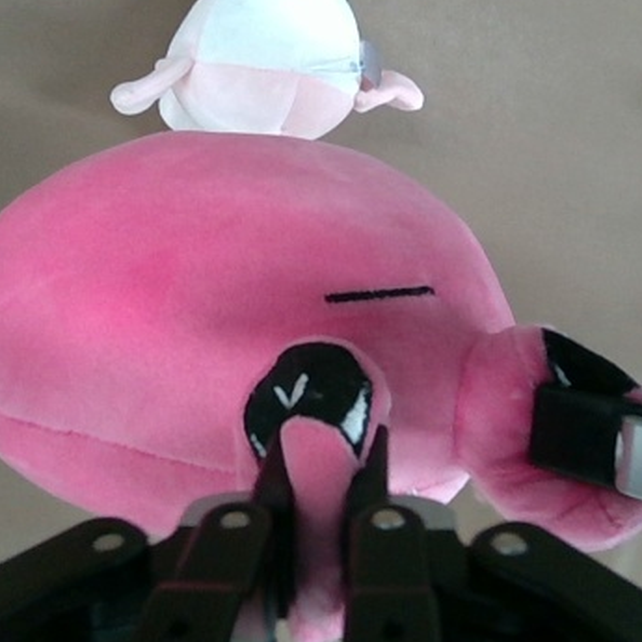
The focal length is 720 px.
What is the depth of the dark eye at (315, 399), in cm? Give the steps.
Real size: about 2.6 cm
Endpoints: (247, 401), (370, 399)
Size in pixels = sqrt((370 - 247)^2 + (401 - 399)^2) = 123 px
Distance from the camera = focal length * real size / size in pixels = 720 * 2.6 / 123 = 15.2 cm
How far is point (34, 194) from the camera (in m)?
0.200
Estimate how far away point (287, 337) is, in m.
0.184
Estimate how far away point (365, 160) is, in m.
0.220
